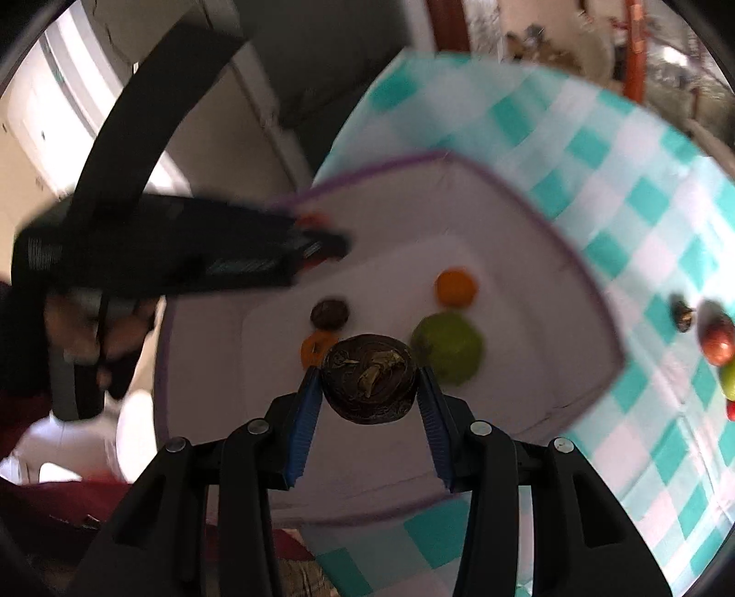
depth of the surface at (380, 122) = 25.0 cm
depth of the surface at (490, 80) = 22.3 cm
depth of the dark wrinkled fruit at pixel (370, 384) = 10.8 cm
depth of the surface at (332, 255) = 16.3 cm
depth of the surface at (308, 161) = 52.8 cm
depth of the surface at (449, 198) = 28.0 cm
